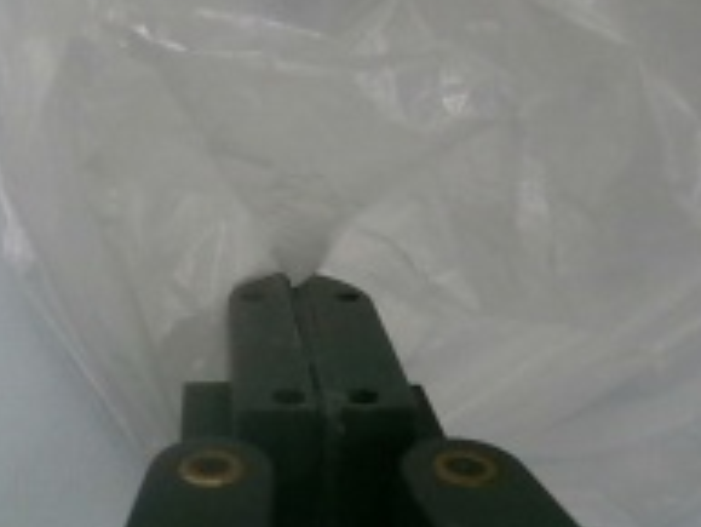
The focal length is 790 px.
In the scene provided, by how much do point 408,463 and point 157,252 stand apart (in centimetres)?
7.6

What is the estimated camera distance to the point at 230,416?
0.09 m

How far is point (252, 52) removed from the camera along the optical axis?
166 mm

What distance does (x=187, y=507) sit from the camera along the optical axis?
0.212 feet

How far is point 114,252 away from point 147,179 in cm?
1.6

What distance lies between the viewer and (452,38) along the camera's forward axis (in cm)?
18.1

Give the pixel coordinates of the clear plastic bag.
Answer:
[539, 165]

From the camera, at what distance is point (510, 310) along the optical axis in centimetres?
15.7

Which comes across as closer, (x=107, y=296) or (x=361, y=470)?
(x=361, y=470)

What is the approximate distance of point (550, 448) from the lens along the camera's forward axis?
15.2cm

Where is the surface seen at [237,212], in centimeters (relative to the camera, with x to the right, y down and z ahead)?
(-2.0, -0.9, 14.0)

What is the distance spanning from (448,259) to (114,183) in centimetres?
6.5

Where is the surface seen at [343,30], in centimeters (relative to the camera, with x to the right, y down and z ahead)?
(-0.2, -5.0, 17.5)

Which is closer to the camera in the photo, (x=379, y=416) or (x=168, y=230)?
(x=379, y=416)

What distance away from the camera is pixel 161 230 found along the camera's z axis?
136 millimetres

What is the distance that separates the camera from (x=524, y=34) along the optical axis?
7.33 inches

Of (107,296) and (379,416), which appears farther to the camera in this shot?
(107,296)
